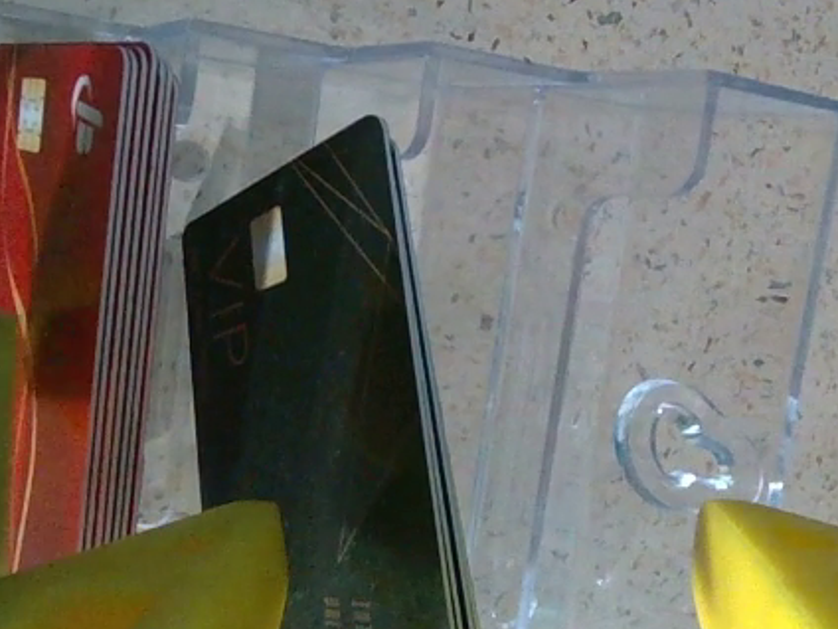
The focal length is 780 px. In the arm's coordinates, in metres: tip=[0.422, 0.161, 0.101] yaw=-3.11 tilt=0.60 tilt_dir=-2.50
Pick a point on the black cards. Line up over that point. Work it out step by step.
Black cards: at (317, 362)
Where the gripper would land: (291, 368)
Error right in the picture ≈ -0.013 m, after correcting for the viewing angle (in raw pixels, the point is right of the landing spot)
Error up in the picture ≈ 0.018 m
Picture right, in the arm's axes = (cos(yaw), sin(yaw)) = (cos(-3.11), sin(-3.11)) = (-1.000, -0.032)
Picture up, in the arm's axes = (-sin(yaw), cos(yaw)) = (0.032, -1.000)
Move = error right × picture right + error up × picture up = -0.013 × (-1.000, -0.032) + 0.018 × (0.032, -1.000) = (0.014, -0.018) m
Target = tip + move = (0.422, 0.161) + (0.014, -0.018) = (0.436, 0.143) m
Distance to move = √(0.014² + (-0.018)²) = 0.023 m
Already lined up (within 0.02 m)? 0.023 ≥ 0.02, so no
